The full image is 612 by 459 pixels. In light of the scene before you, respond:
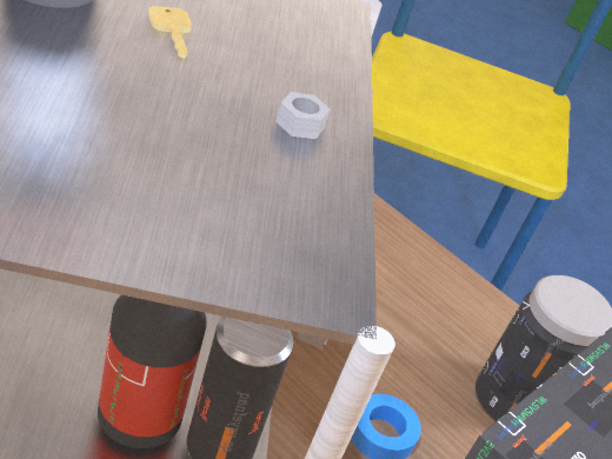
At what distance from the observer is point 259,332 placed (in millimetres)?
588

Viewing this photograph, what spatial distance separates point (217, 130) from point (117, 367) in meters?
0.20

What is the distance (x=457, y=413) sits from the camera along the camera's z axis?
768 mm

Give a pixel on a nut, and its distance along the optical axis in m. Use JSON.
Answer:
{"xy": [303, 115], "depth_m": 0.507}

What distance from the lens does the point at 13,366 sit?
0.68 meters

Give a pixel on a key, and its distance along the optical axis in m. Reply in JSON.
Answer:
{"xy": [172, 24], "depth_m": 0.569}

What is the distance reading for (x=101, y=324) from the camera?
2.415ft

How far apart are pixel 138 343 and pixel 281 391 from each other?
0.19 metres

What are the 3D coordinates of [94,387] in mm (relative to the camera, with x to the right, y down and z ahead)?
(-165, 124, 685)

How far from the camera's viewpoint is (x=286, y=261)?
16.90 inches

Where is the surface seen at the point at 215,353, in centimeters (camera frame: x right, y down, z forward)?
(-6.0, 8.3, 58.5)

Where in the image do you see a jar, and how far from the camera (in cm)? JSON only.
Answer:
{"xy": [541, 340], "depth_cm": 70.5}

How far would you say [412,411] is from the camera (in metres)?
0.73

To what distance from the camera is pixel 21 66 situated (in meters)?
0.50

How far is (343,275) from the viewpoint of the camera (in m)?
0.43
